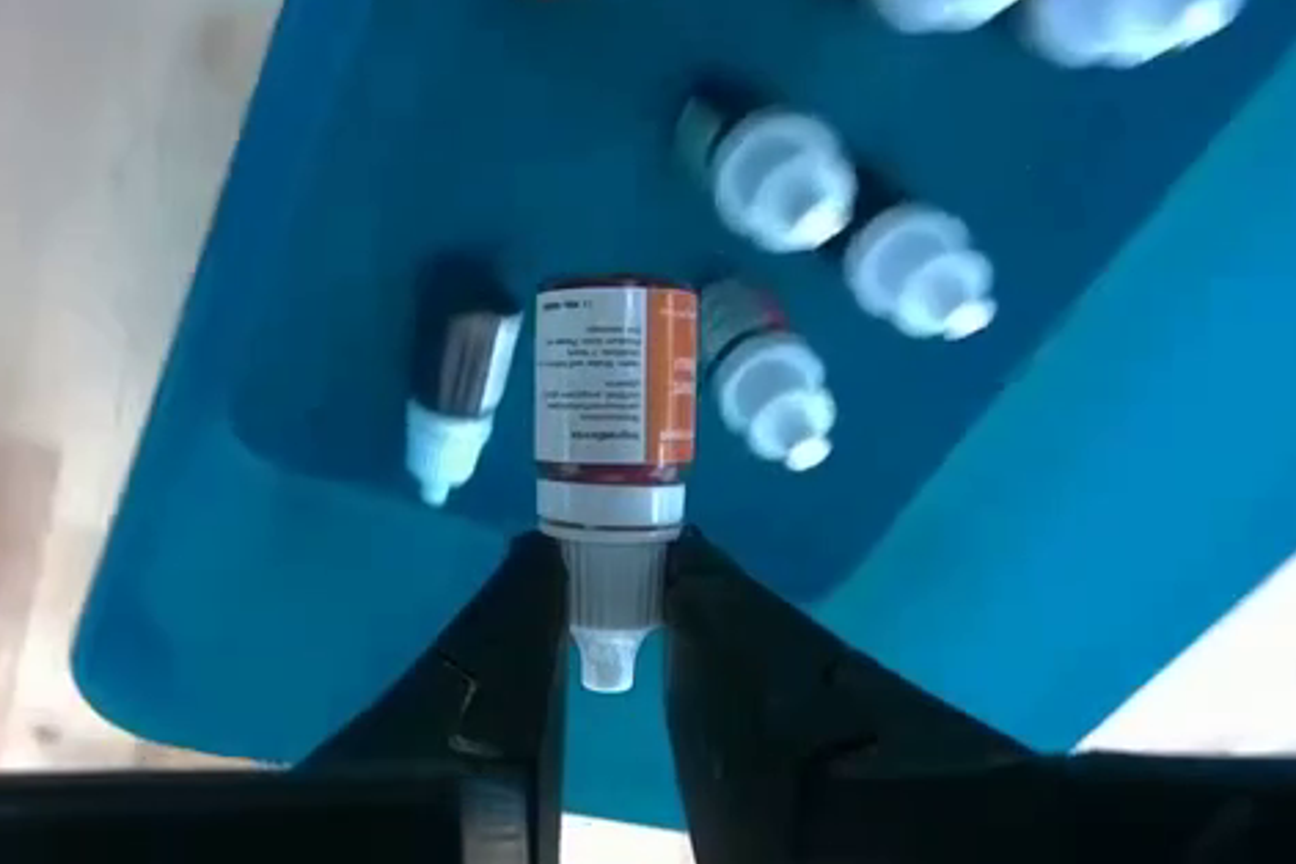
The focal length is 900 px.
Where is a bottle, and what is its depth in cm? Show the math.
Location: (617, 326)
Edges: (616, 279), (616, 692)
Size in pixels = 692 − 279 = 413 px
True size ≈ 4.6 cm
Distance from the camera = focal length × true size ÷ size in pixels = 900 × 4.6 ÷ 413 = 10.0 cm
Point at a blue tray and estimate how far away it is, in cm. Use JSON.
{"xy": [466, 105], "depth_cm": 16.0}
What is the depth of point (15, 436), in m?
0.18
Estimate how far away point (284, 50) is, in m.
0.15
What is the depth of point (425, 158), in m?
0.16
